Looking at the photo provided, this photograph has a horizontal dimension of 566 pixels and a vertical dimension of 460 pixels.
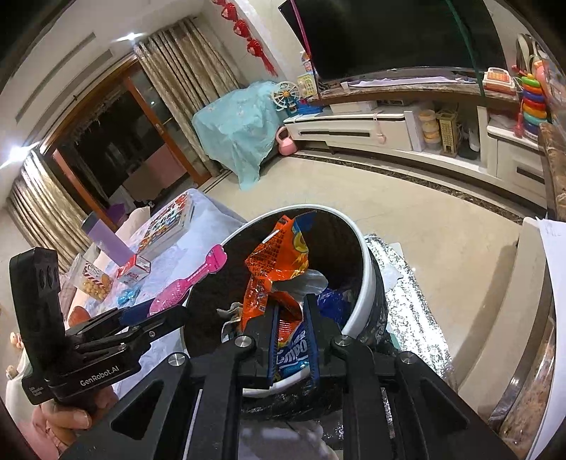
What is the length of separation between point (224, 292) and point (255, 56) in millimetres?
2384

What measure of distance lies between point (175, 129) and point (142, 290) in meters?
2.683

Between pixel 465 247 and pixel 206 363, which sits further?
pixel 465 247

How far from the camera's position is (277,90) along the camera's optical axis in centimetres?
150.4

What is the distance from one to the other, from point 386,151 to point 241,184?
48.39 inches

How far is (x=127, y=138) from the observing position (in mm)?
2479

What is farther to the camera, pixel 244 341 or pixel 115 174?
pixel 115 174

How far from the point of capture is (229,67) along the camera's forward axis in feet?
6.583

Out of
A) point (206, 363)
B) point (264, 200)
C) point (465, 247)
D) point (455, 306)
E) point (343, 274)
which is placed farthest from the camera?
point (264, 200)

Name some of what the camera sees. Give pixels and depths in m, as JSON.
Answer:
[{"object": "orange snack bag", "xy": [276, 262], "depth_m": 0.130}]

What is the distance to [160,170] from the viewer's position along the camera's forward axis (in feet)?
10.366

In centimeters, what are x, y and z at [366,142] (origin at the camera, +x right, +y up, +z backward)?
(44.8, 57.6, -109.4)

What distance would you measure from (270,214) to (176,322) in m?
0.161

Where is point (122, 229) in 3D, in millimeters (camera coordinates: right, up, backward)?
(-1692, 136, -1766)

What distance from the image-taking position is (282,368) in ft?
0.619

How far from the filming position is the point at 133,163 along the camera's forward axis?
2774 mm

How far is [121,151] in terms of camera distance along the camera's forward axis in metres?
2.544

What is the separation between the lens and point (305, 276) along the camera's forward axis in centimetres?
12.9
